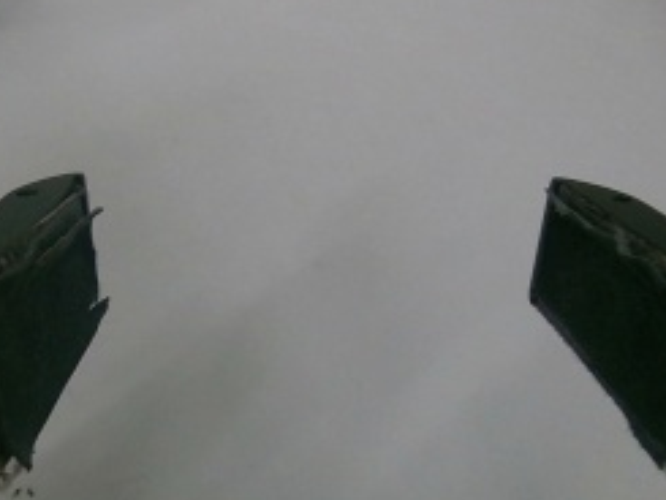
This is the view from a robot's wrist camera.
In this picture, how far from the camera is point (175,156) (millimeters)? Its depth is about 172 millimeters.
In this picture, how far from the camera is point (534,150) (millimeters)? Its depth is about 205 millimeters.
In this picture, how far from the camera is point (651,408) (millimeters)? Its depth is about 84 millimeters.
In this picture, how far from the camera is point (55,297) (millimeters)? Its depth is about 83 millimeters.
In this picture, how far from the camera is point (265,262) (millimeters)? Its depth is about 162 millimeters.
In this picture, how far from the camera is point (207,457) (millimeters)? Its depth is about 134 millimeters.
